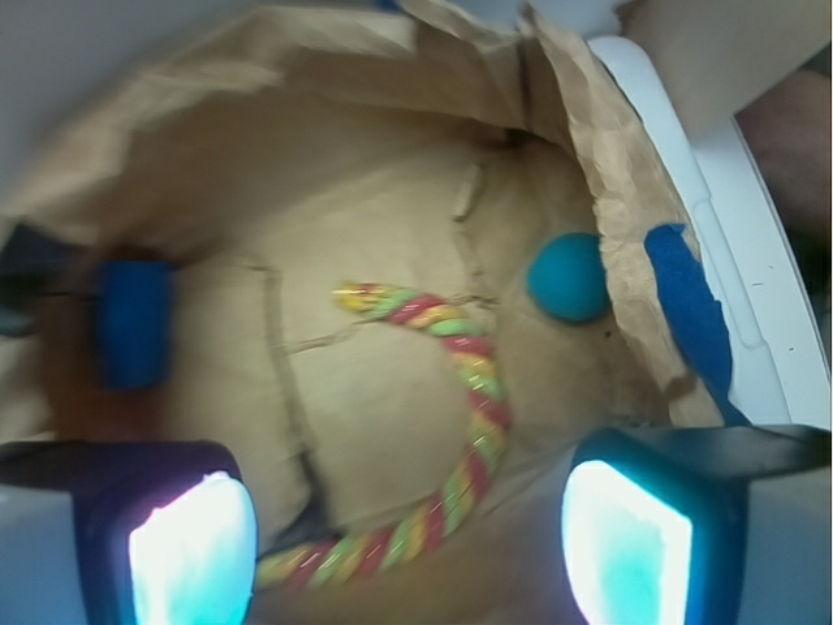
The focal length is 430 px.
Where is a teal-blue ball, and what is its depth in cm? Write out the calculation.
Location: (569, 276)
Opposite edges: (557, 237), (574, 324)
Size in the image = √((574 - 557)² + (324 - 237)²) = 89 px
Actual size ≈ 4.0 cm
Depth = focal length × actual size / size in the image = 430 × 4.0 / 89 = 19.3 cm
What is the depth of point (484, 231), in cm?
21.4
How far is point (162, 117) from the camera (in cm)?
14.3
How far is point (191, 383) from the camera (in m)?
0.218
